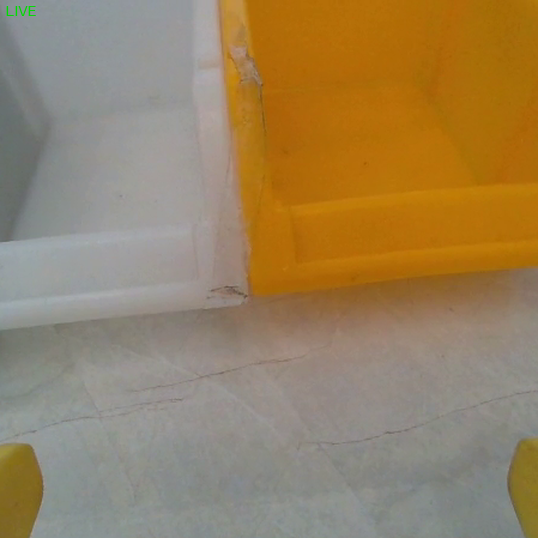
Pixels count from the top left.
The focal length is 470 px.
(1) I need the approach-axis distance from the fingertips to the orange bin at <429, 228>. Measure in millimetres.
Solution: 78 mm
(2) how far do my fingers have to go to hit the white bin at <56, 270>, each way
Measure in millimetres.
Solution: left 70 mm, up 11 mm and forward 72 mm
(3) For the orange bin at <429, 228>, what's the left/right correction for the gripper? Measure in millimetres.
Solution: right 51 mm
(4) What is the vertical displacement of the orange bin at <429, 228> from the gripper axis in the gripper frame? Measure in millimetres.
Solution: up 23 mm
